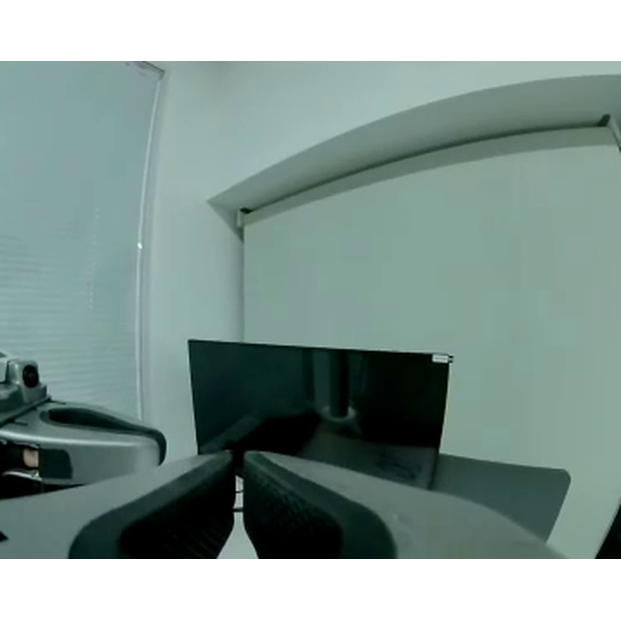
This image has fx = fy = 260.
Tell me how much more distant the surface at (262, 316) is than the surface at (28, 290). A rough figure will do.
0.52 m
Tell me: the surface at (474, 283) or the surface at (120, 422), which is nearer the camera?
the surface at (120, 422)
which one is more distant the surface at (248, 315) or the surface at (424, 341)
the surface at (248, 315)
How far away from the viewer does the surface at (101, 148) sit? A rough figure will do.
0.68 m
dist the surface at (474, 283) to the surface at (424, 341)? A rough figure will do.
0.20 m
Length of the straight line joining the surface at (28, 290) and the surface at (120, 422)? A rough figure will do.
0.82 m
